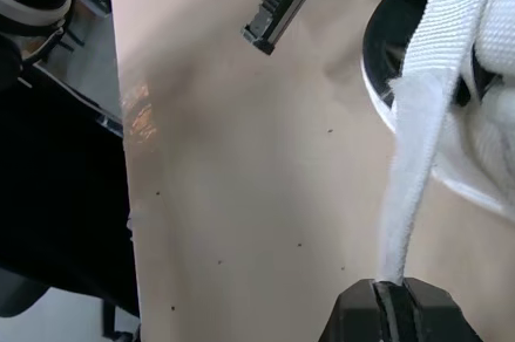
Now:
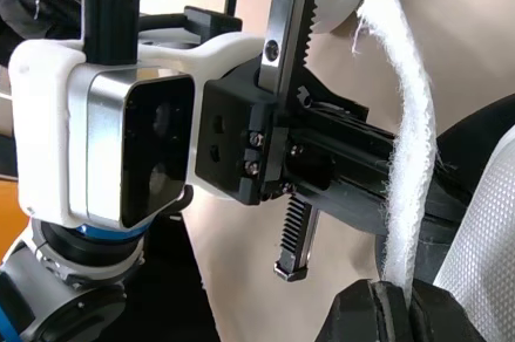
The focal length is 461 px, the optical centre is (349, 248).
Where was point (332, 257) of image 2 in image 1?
[299, 72]
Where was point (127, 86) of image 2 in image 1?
out of view
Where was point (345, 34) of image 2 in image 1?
out of view
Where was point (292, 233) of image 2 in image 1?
out of view
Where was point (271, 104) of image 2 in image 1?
out of view
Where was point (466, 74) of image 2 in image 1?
out of view
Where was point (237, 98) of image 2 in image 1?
out of view
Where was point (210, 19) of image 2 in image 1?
out of view
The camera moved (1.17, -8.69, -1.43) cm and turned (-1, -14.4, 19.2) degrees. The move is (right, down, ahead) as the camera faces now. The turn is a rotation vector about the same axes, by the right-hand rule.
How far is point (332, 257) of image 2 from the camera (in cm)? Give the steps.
Match in image 1: (299, 72)
Lens distortion: small
Without the rotation = (299, 72) rotated by (1, 14.4, -19.2) degrees = (357, 72)
Parallax in y = 72 - 257 = -185 px
Pixels from centre = 72 - 248 = -176 px
Depth = (focal length * move down - pixels from centre * move ahead) / parallax = (461 * (-8.69) - (-176) * (-1.43)) / (-185) = (-4006.09 - 251.68) / (-185) = -4257.77 / (-185) = 23.0 cm
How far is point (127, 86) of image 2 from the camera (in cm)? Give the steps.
Match in image 1: out of view, so can't triangulate
Estimated depth ~ 10.8 cm
